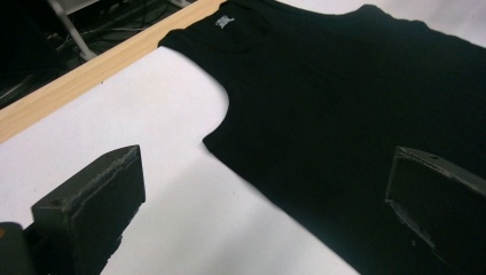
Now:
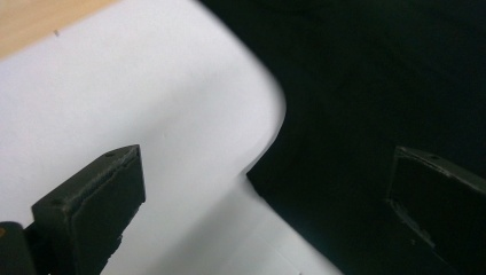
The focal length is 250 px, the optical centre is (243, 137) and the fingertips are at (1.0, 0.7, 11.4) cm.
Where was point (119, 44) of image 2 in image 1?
[135, 83]
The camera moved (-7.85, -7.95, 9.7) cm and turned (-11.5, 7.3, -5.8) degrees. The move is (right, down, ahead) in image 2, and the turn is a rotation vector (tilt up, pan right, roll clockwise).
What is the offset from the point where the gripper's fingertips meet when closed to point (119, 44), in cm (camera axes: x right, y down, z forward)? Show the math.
Match in image 1: (135, 83)
Lens distortion: small
Without the rotation = (135, 83) rotated by (11.5, -7.3, 5.8) degrees = (94, 7)
Shift in y = 7 - 44 = -37 px
Pixels from centre = 7 - 137 = -130 px
Depth = (focal length · move down - pixels from centre · move ahead) / shift = (250 · (-7.95) - (-130) · 9.7) / (-37) = (-1987.5 - (-1261)) / (-37) = -726.5 / (-37) = 19.6 cm
Right of the camera ≈ -9.8 cm
Down from the camera ≈ -7.5 cm
From the fingertips = (right, down, depth) - fingertips = (-9.8, -7.5, 19.6) - (1.0, 0.7, 11.4) = (-10.8, -8.2, 8.2) cm
Is that point where the fingertips would close? no
